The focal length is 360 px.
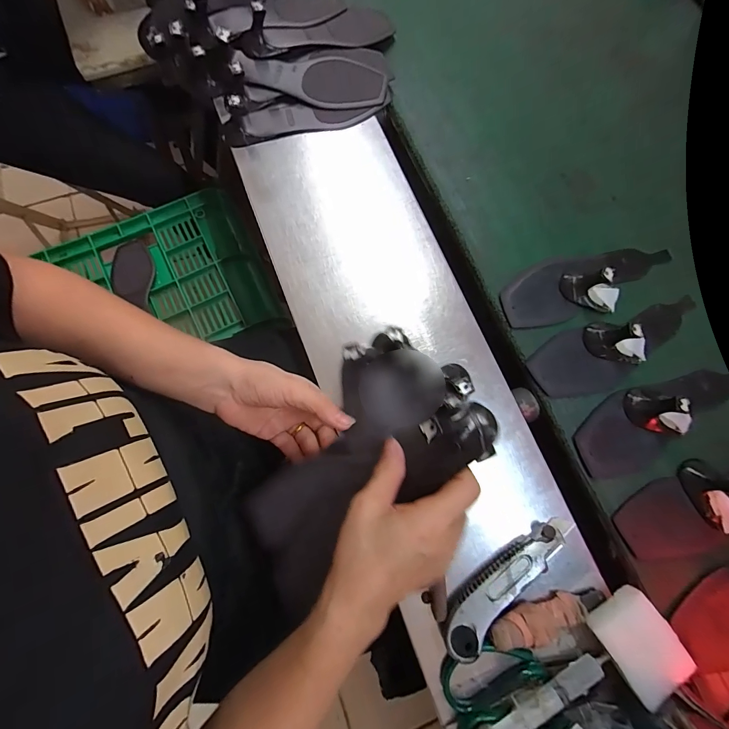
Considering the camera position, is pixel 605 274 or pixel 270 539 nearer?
pixel 270 539

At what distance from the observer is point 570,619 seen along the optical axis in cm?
33.3

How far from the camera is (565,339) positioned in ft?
1.44

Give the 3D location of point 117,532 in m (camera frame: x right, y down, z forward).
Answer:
(-0.141, 0.096, 0.207)

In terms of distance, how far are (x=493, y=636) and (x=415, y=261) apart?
39.0cm

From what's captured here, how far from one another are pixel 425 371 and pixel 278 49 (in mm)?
482

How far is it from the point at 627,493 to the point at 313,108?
60.9 cm

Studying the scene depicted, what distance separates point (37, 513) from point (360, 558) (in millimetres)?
186

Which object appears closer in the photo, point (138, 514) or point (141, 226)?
point (138, 514)

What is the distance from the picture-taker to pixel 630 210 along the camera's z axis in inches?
19.26

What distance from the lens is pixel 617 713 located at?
0.31 meters

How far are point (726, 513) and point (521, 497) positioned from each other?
217 millimetres

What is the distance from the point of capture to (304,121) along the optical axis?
1.577 feet

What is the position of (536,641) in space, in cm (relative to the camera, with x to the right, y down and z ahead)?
(15.2, 24.4, 32.0)

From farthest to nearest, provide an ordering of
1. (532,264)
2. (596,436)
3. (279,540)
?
(532,264), (596,436), (279,540)

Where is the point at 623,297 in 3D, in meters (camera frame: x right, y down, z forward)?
(0.326, -0.085, 0.455)

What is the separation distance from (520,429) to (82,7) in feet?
3.45

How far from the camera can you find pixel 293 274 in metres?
0.43

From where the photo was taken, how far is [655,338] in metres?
0.45

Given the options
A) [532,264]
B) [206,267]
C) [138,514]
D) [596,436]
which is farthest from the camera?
[206,267]

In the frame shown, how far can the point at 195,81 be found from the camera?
1.624 ft

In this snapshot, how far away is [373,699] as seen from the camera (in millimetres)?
1035

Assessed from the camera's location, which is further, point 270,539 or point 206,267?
point 206,267
